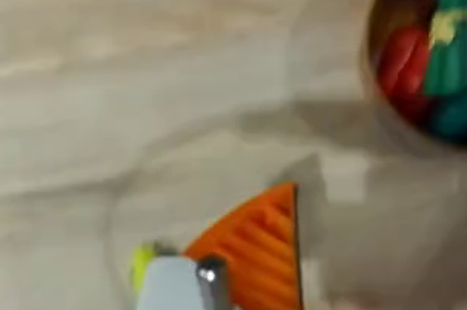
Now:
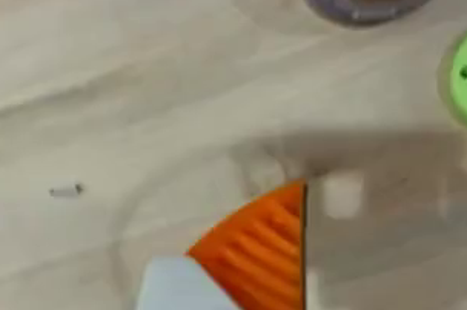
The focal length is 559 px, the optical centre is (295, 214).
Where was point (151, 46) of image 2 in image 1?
[197, 144]
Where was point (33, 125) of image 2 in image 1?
[57, 214]
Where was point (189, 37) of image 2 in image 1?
[240, 139]
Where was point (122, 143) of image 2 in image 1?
[152, 249]
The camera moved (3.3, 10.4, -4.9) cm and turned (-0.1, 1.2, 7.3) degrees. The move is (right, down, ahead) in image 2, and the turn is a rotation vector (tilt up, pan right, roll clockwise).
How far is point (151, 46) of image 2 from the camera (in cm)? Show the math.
Match in image 1: (197, 144)
Lens distortion: small
Without the rotation = (197, 144) rotated by (0.1, -1.2, -7.3) degrees = (177, 157)
Disparity in y = 157 - 46 = 111 px
Pixels from centre = 157 - 214 = -57 px
Depth = (focal length · move down - pixels from centre · move ahead) / disparity = (559 · 10.4 - (-57) · (-4.9)) / 111 = (5813.6 - 279.3) / 111 = 5534.3 / 111 = 49.9 cm
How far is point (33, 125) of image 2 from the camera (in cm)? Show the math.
Match in image 1: (57, 214)
Lens distortion: small
Without the rotation = (57, 214) rotated by (0.1, -1.2, -7.3) degrees = (45, 244)
Disparity in y = 244 - 125 = 119 px
Pixels from centre = 244 - 214 = 30 px
Depth = (focal length · move down - pixels from centre · move ahead) / disparity = (559 · 10.4 - 30 · (-4.9)) / 119 = (5813.6 - (-147)) / 119 = 5960.6 / 119 = 50.1 cm
